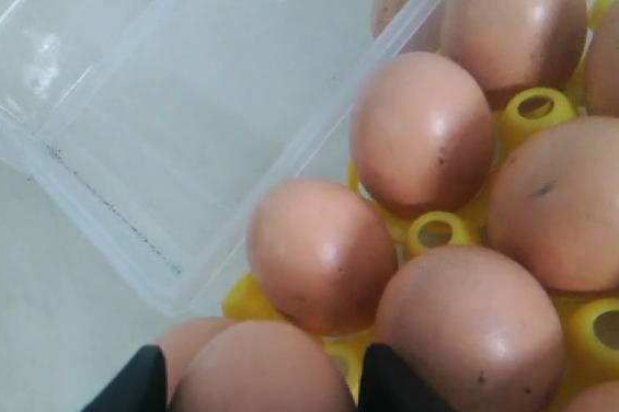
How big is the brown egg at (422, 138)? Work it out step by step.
Real size ≈ 4.7 cm
Edges: (422, 53), (422, 213)
Size in the image = 213 - 53 = 160 px
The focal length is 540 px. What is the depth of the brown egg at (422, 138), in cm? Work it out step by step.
Distance = focal length * real size / size in the image = 540 * 4.7 / 160 = 15.9 cm
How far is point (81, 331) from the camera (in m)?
0.28
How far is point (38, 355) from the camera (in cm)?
28.2
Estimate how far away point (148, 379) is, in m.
0.10
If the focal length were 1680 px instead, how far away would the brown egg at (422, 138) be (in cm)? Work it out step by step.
Distance = focal length * real size / size in the image = 1680 * 4.7 / 160 = 49.4 cm
